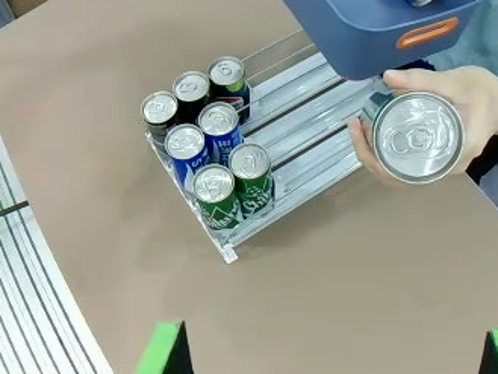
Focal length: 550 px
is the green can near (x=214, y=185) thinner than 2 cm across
no
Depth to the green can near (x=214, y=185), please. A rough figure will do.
It's about 65 cm away.
